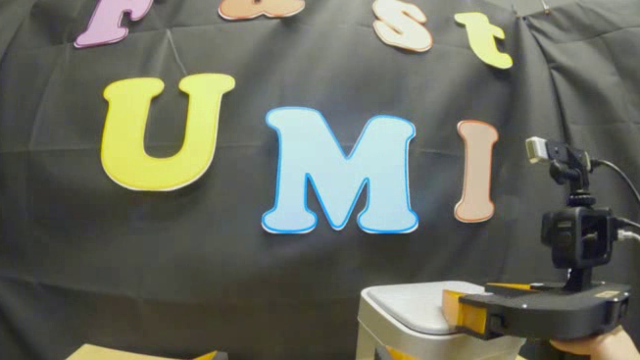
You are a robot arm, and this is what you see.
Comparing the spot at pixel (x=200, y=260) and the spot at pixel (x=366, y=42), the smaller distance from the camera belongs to the spot at pixel (x=200, y=260).
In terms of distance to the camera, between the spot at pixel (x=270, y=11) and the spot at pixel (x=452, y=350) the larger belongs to the spot at pixel (x=270, y=11).
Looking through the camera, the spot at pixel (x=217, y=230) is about 68cm away.
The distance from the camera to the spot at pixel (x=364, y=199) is 74cm.
